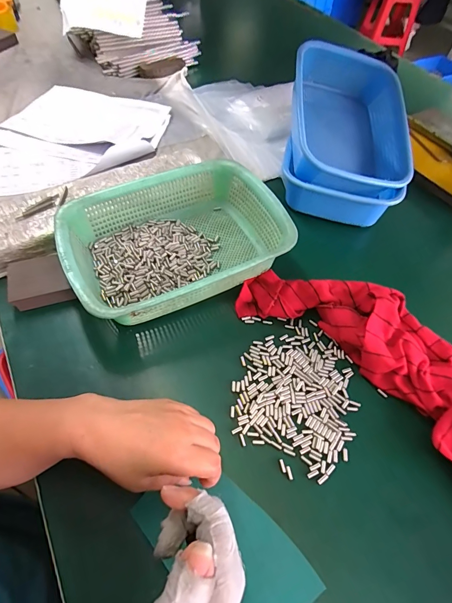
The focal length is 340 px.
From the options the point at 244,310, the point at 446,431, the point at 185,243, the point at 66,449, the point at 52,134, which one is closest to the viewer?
the point at 66,449

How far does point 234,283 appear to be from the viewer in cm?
47.3

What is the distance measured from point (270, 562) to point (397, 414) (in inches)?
8.57

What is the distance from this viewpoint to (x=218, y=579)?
0.715ft

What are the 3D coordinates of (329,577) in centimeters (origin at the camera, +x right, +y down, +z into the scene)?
(9.7, 25.8, 31.6)

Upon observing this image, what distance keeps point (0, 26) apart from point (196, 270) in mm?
987

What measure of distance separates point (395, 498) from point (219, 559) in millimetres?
229

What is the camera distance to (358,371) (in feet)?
1.430

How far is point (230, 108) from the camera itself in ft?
2.496

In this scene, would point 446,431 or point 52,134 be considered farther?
point 52,134

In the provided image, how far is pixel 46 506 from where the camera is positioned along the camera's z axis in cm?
32.8

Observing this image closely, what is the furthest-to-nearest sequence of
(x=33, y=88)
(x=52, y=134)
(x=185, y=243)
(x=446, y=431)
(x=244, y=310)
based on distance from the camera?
(x=33, y=88) → (x=52, y=134) → (x=185, y=243) → (x=244, y=310) → (x=446, y=431)

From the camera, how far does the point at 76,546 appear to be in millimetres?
314

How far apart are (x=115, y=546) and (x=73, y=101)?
83.5cm

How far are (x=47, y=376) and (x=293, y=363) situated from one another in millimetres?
304

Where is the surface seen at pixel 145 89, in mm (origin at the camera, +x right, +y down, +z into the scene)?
(-196, -517, 823)

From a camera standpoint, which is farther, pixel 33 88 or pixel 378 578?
pixel 33 88

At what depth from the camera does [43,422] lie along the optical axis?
30.7 centimetres

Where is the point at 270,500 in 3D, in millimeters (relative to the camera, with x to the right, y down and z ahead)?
(46, 207, 350)

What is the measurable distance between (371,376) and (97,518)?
0.341m

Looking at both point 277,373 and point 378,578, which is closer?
point 378,578

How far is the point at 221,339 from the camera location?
45.5cm

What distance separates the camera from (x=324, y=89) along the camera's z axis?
66.9cm
